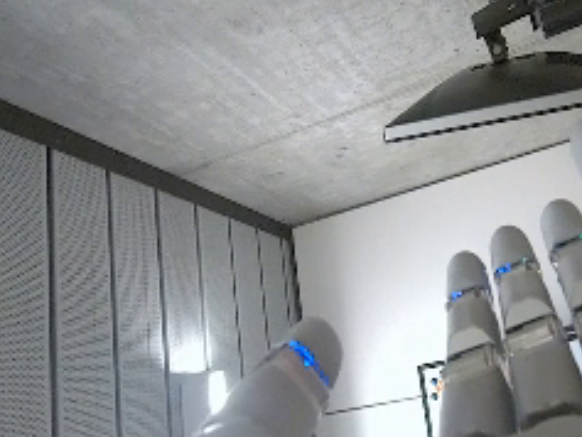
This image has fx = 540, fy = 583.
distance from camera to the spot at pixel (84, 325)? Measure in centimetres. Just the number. 172.6
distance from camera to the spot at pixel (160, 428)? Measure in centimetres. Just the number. 183.3
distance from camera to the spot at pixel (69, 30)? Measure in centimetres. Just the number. 148.2
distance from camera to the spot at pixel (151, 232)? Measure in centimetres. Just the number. 203.5
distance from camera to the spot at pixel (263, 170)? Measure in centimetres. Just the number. 219.2
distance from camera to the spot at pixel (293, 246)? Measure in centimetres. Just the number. 275.2
